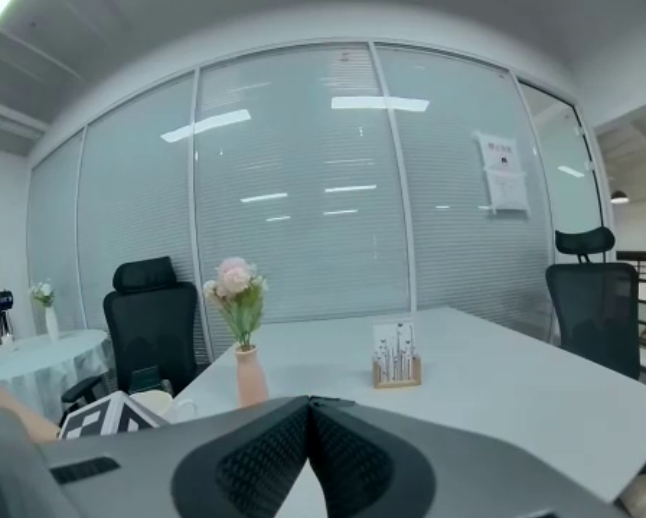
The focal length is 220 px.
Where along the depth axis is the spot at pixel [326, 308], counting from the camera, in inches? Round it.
41 in.
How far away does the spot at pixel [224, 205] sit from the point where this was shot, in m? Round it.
1.06 m.
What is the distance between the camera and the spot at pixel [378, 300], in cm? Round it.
106 cm.
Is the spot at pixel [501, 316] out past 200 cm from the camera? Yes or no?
No.
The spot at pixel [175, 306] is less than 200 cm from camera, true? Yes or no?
Yes.
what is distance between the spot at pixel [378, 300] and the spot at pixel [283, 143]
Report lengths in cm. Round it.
94 cm.
